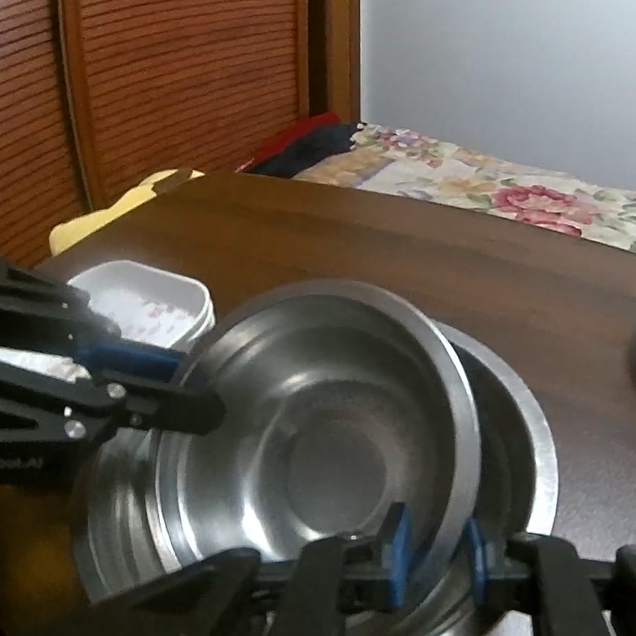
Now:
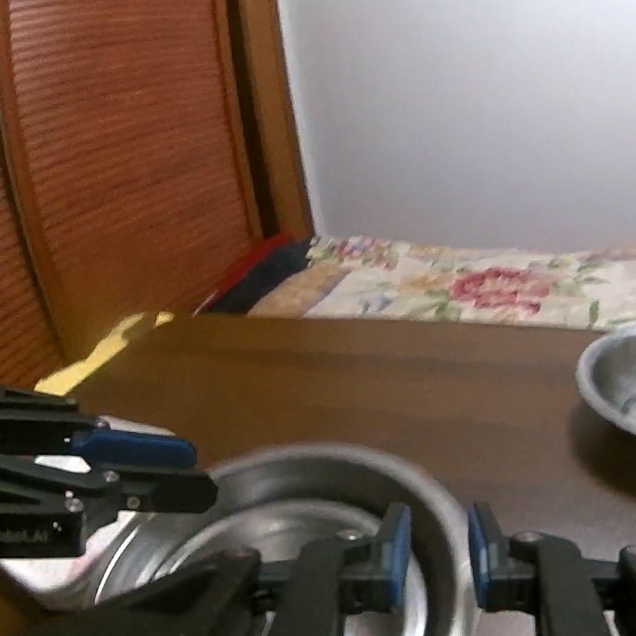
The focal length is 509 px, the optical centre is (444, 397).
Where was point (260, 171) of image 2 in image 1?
[318, 49]
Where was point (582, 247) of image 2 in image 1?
[629, 187]
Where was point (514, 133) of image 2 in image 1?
[582, 61]
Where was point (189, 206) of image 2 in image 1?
[238, 71]
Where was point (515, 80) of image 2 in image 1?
[594, 10]
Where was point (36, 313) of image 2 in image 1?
[63, 159]
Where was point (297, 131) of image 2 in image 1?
[359, 18]
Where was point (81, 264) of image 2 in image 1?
[117, 115]
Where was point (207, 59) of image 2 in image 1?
out of view
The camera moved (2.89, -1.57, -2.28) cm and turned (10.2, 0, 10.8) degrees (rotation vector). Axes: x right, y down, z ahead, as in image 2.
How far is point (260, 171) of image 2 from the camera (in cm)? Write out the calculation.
In image 1: (318, 49)
Lens distortion: too large to triangulate
Estimated depth ≈ 134.1 cm
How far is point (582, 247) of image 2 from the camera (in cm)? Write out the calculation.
In image 1: (629, 187)
Lens distortion: too large to triangulate
Estimated depth ≈ 211.4 cm
